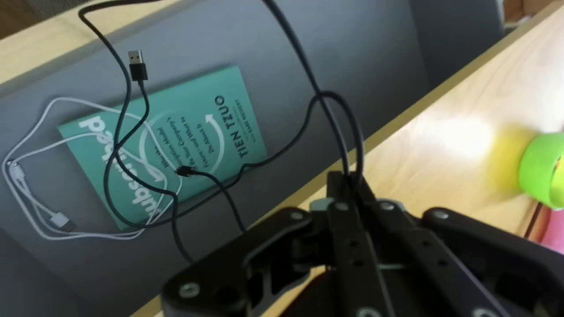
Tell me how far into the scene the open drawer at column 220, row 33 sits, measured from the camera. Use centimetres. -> 44.8 centimeters.
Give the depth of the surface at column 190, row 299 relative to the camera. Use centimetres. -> 8.2 centimeters.
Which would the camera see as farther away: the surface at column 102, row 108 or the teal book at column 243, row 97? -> The teal book at column 243, row 97.
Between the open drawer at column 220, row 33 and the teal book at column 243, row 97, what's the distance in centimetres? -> 9.2 centimeters.
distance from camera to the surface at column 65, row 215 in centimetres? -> 42.3 centimeters.
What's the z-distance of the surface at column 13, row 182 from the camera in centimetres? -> 39.0 centimeters.
